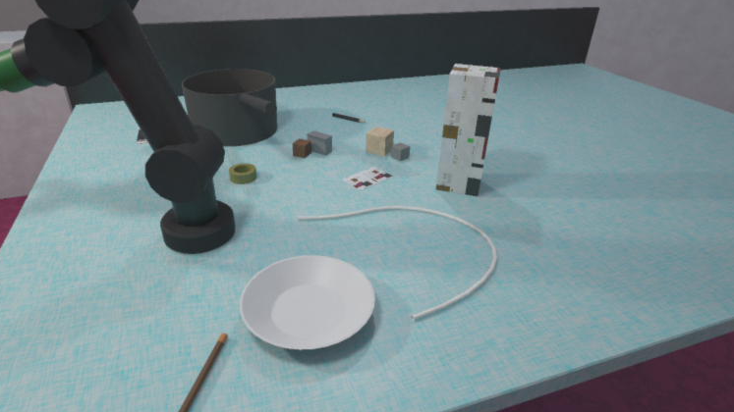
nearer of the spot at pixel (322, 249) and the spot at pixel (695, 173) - The spot at pixel (322, 249)
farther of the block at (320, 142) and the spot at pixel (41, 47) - The block at (320, 142)
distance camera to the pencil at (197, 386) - 45.6 centimetres
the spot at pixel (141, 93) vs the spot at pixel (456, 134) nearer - The spot at pixel (141, 93)
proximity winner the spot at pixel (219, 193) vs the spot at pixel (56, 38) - The spot at pixel (56, 38)
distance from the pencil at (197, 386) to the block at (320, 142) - 57.7 centimetres
